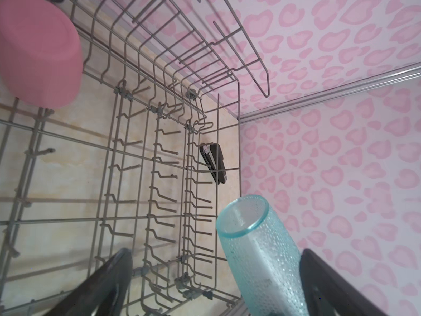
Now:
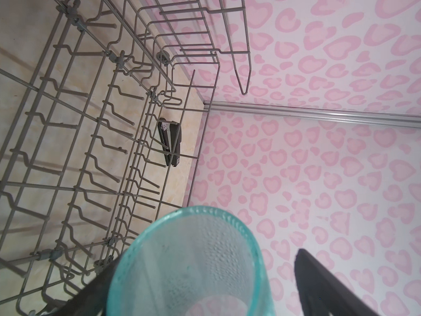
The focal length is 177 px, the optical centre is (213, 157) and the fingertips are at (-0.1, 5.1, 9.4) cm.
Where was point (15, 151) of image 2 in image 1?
[107, 194]
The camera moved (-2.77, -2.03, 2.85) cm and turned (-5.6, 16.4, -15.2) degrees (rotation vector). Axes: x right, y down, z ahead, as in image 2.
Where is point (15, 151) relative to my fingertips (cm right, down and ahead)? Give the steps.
Same point in image 1: (107, 194)
Lens distortion: small, but non-square pixels can throw off triangulation
Depth ≈ 20.8 cm
Right of the camera = (x − centre x) × depth ÷ focal length = (15 − 213) × 20.8 ÷ 177 = -23.3 cm
Down from the camera = (y − centre y) × depth ÷ focal length = (151 − 157) × 20.8 ÷ 177 = -0.7 cm
Offset = (right, down, depth) − fingertips = (-23.3, -0.7, 20.8) − (-0.1, 5.1, 9.4) = (-23.2, -5.8, 11.4) cm
Would closing now pinch that exact spot? no
